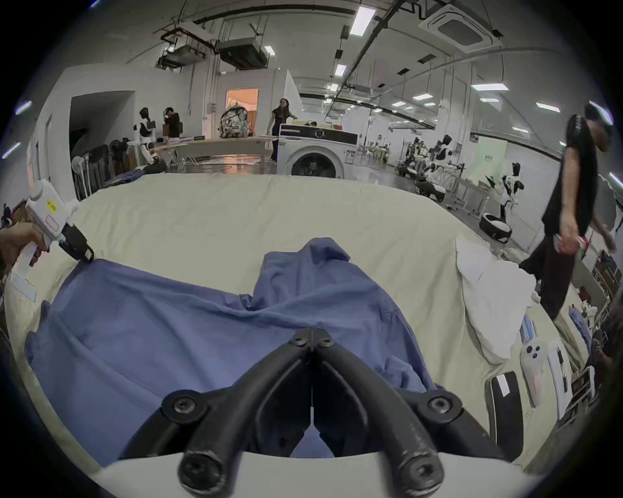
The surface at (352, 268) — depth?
Roughly 30.1 centimeters.
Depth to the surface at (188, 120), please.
Looks like 402.0 centimeters.
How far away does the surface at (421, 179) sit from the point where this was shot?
I'd say 369.4 centimeters.
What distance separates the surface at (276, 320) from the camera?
21.6 centimeters, roughly.
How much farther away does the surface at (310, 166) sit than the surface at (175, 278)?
The gap is 111.6 centimeters.
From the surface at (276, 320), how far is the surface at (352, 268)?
Approximately 15.0 centimeters.
